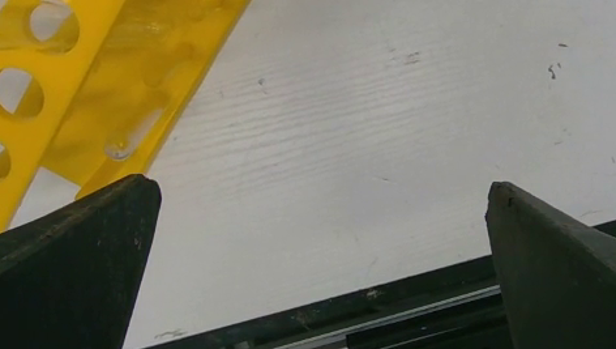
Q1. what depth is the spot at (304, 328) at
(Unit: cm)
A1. 39.1

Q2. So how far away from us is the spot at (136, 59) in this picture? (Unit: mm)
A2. 285

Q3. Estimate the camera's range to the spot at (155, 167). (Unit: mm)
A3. 337

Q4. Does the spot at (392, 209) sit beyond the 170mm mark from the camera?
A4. yes

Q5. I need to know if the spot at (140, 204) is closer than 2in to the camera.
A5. no

